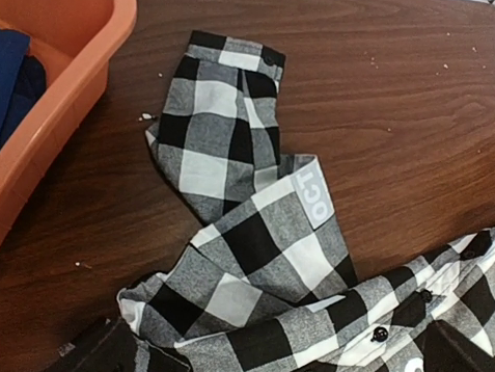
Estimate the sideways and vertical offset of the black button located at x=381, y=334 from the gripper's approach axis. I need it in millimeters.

You'd move 80 mm to the right and 133 mm down.

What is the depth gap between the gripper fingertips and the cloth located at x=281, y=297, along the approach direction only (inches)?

5.0 in in the pointing direction.

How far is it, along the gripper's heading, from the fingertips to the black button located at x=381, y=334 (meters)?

Estimated 0.104 m.

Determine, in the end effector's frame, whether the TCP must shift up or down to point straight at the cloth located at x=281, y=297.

For pointing at the cloth located at x=281, y=297, the required vertical shift in the gripper's frame is down.

